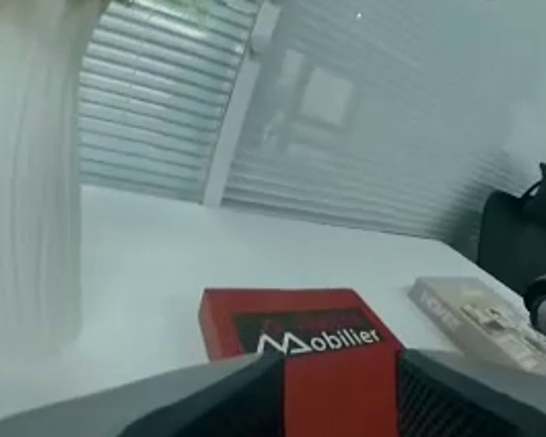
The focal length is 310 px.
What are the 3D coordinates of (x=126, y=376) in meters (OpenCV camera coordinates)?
(-0.110, 0.115, 0.213)

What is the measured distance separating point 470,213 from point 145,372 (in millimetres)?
916

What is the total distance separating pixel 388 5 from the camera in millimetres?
490

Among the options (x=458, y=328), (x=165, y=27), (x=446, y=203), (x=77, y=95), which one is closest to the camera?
(x=77, y=95)

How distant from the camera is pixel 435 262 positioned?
611 mm

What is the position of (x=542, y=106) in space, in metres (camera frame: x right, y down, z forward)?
(0.837, -0.357, 0.716)

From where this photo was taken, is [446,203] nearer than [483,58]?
No

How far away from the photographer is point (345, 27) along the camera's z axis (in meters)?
0.493

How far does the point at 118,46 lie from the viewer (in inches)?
16.24

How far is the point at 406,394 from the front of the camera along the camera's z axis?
0.286 feet

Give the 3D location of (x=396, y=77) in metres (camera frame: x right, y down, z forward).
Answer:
(0.245, -0.291, 0.563)

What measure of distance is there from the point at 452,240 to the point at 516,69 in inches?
21.06

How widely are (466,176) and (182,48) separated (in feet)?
2.453

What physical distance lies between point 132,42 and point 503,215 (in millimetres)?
929

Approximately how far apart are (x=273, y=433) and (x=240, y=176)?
0.496 metres

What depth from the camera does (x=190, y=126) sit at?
0.496 metres

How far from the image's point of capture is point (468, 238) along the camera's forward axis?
0.859 m

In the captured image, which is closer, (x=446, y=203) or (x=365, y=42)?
(x=365, y=42)

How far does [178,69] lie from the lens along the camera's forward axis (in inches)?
17.79

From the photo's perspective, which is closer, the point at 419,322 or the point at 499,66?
the point at 419,322

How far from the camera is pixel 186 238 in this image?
42.0 cm

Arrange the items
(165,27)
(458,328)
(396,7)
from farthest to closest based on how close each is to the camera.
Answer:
(396,7), (165,27), (458,328)

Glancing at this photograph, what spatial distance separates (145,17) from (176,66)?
87mm
